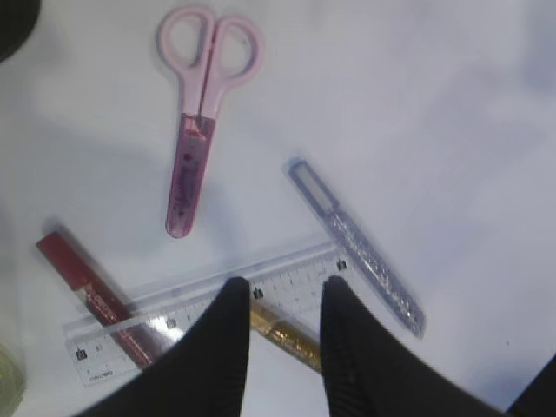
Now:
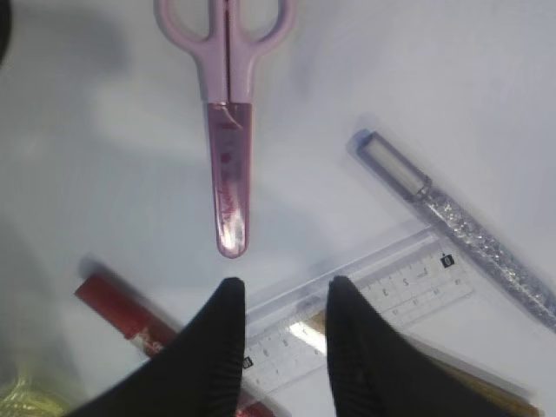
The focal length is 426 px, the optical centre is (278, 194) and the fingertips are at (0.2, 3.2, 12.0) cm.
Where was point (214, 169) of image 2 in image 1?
[176, 164]
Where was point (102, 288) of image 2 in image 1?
[60, 244]
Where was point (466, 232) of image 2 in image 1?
[357, 245]
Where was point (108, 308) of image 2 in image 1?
[61, 262]
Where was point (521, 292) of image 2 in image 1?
[392, 298]
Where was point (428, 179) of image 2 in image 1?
[337, 202]
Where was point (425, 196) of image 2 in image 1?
[332, 214]
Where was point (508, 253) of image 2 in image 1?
[385, 267]
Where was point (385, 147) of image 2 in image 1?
[309, 172]
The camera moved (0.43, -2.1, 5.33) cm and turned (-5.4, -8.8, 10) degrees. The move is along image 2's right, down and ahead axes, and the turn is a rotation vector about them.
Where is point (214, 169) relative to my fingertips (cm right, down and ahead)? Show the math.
Same point in image 1: (176, 164)
Lens distortion: small
Corrected for the turn = (176, 164) rotated by (5.4, 8.8, -10) degrees = (235, 137)
Disparity in y = 137 − 169 = -32 px
Pixels from centre = 137 − 194 = -57 px
Depth = (focal length × move down − pixels from centre × move ahead) ÷ disparity = (426 × (-2.1) − (-57) × 5.33) ÷ (-32) = (-894.6 − (-303.81)) ÷ (-32) = -590.79 ÷ (-32) = 18.5 cm
Right of the camera = (x − centre x) × depth ÷ focal length = (214 − 278) × 18.5 ÷ 426 = -2.8 cm
Down from the camera = (y − centre y) × depth ÷ focal length = (169 − 194) × 18.5 ÷ 426 = -1.1 cm
Offset = (right, down, depth) − fingertips = (-2.8, -1.1, 18.5) − (0.2, 3.2, 12.0) = (-3.0, -4.3, 6.5) cm
Between the fingers? no
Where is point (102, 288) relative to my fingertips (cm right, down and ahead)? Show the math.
Same point in image 1: (60, 244)
Lens distortion: small
Corrected for the turn = (60, 244) rotated by (5.4, 8.8, -10) degrees = (146, 231)
Disparity in y = 231 − 288 = -57 px
Pixels from centre = 231 − 194 = 37 px
Depth = (focal length × move down − pixels from centre × move ahead) ÷ disparity = (426 × (-2.1) − 37 × 5.33) ÷ (-57) = (-894.6 − 197.21) ÷ (-57) = -1091.81 ÷ (-57) = 19.2 cm
Right of the camera = (x − centre x) × depth ÷ focal length = (102 − 278) × 19.2 ÷ 426 = -7.9 cm
Down from the camera = (y − centre y) × depth ÷ focal length = (288 − 194) × 19.2 ÷ 426 = 4.2 cm
Offset = (right, down, depth) − fingertips = (-7.9, 4.2, 19.2) − (0.2, 3.2, 12.0) = (-8.1, 1.0, 7.2) cm
Between the fingers? no
